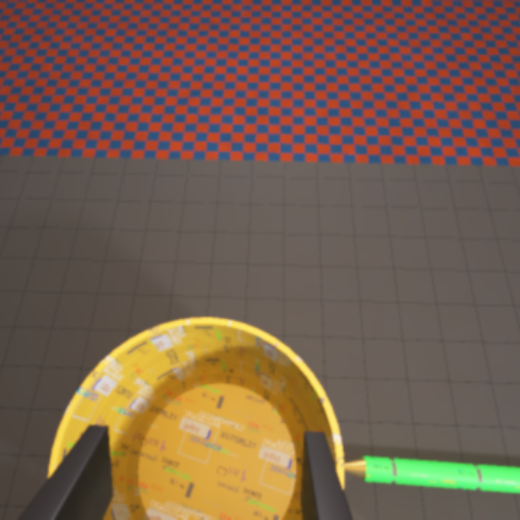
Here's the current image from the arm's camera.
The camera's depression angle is 63 degrees.
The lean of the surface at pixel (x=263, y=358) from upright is 3 degrees.
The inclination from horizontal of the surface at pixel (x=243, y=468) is 0 degrees.
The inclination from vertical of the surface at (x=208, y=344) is 3 degrees.
